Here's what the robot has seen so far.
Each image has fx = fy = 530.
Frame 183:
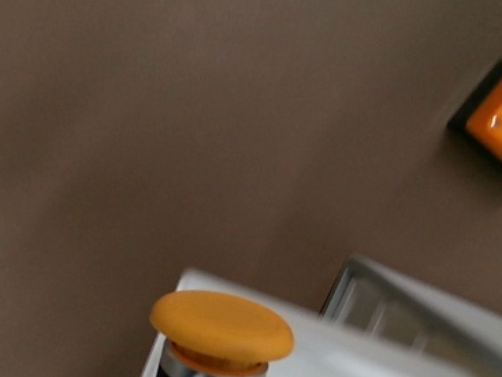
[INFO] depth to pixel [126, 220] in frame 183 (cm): 44.7
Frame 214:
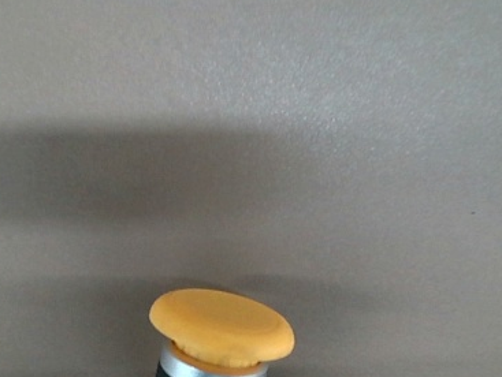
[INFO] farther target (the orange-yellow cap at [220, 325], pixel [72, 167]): pixel [72, 167]
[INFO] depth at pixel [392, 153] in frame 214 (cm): 17.1
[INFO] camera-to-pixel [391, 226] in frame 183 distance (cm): 47.4
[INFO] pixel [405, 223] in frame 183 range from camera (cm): 47.5
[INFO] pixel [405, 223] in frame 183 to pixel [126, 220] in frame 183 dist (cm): 24.4
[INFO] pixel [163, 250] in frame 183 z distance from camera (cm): 45.4
